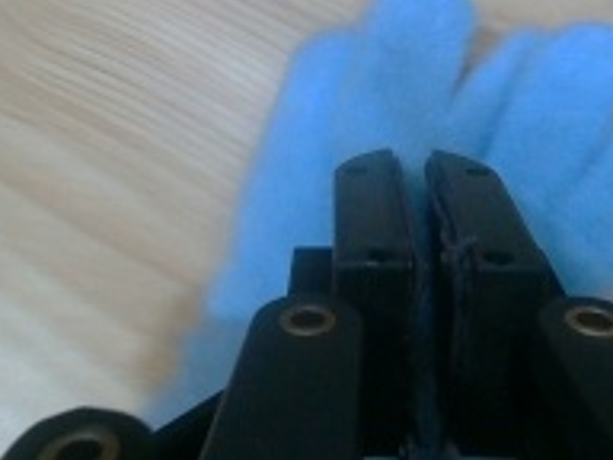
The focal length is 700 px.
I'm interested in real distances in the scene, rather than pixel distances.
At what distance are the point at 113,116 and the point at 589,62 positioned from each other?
0.094m

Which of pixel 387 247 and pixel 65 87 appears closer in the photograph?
pixel 387 247

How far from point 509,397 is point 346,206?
0.028 m

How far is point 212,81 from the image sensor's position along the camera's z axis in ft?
0.482

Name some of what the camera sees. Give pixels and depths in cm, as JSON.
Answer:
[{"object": "blue glove", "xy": [557, 142], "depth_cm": 9.9}]

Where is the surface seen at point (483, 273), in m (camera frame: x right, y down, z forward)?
(0.018, 0.004, 0.071)

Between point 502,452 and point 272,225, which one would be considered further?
point 272,225

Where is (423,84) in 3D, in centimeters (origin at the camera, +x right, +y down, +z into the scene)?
(1.8, -2.2, 10.4)

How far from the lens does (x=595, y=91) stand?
0.100 meters

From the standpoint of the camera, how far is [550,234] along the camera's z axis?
99 millimetres

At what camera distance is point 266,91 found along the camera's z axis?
145 millimetres

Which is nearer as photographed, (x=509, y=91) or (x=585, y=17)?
(x=509, y=91)

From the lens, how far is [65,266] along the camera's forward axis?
0.134m

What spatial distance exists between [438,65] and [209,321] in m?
0.060

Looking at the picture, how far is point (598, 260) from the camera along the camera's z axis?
0.315ft

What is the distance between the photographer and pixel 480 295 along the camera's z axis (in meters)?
0.071

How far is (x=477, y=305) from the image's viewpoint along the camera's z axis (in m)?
0.071

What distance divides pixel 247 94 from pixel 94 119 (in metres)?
0.032
